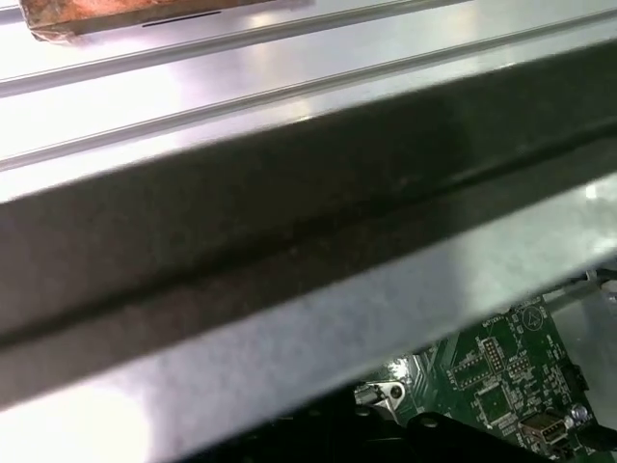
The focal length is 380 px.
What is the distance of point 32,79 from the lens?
0.620 feet

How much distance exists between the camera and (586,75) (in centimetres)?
3.3

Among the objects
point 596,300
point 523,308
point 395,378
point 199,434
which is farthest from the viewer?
point 596,300

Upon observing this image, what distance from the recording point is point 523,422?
7.33 inches

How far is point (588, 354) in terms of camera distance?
0.217 m

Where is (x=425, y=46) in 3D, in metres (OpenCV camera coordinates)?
(0.075, -0.121, 0.241)

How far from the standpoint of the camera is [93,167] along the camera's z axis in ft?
0.614

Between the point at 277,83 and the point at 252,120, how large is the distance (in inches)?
1.09

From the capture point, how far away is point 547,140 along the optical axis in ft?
0.103

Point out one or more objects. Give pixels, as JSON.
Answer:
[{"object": "case wall", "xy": [290, 241]}]

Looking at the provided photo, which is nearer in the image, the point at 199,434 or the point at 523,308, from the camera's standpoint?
the point at 199,434

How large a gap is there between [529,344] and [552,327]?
1.8 cm

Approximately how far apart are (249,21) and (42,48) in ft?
0.356

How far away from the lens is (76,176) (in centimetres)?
18.4

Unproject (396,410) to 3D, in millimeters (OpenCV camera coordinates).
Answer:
(41, 80, 176)

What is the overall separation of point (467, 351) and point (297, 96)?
0.535ft

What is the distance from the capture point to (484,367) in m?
0.188

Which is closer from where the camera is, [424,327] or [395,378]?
[424,327]
